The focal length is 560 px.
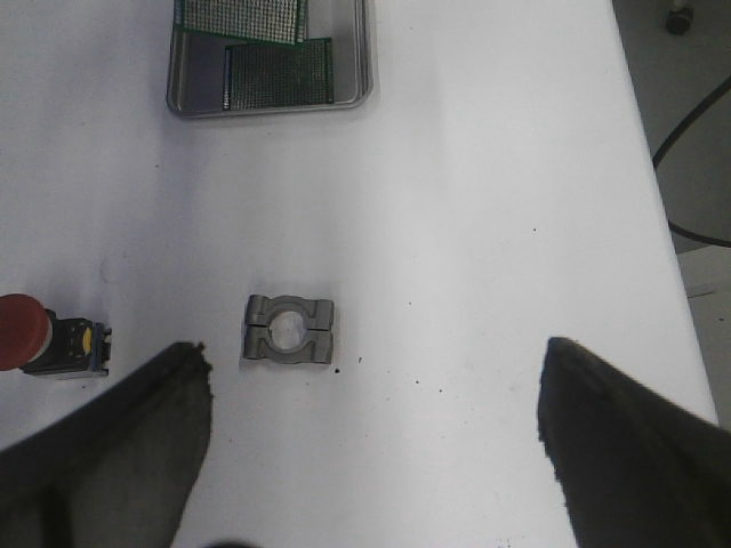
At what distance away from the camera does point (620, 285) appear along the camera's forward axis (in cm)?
33.9

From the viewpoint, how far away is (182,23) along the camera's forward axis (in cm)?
42.0

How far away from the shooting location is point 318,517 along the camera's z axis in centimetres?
30.9

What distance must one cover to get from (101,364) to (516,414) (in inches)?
9.61

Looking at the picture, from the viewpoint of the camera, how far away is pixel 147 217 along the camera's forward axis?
1.236ft

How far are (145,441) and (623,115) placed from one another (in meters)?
0.38

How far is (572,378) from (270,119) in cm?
33.2

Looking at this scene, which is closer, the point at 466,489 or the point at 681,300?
the point at 466,489

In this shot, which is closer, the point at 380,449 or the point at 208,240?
the point at 380,449

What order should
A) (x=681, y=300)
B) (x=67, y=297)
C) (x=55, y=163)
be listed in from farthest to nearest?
(x=55, y=163) > (x=67, y=297) > (x=681, y=300)

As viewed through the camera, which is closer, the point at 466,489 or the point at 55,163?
the point at 466,489

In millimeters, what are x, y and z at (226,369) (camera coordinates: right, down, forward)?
(-84, 73, 339)

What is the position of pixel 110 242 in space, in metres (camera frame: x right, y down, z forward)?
(-0.169, -0.004, 0.373)

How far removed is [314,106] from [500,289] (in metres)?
0.18

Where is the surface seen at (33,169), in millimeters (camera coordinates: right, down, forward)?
(-233, -55, 395)

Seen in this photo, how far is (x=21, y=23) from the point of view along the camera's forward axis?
1.446 ft

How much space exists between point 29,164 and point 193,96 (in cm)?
12.4

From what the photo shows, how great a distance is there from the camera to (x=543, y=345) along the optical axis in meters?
0.33

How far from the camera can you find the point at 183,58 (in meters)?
0.41

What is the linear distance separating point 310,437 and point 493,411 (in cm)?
10.6

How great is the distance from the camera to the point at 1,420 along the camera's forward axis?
337 mm

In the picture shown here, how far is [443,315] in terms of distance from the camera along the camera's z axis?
0.34m

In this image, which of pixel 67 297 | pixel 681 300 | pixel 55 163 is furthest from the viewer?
pixel 55 163
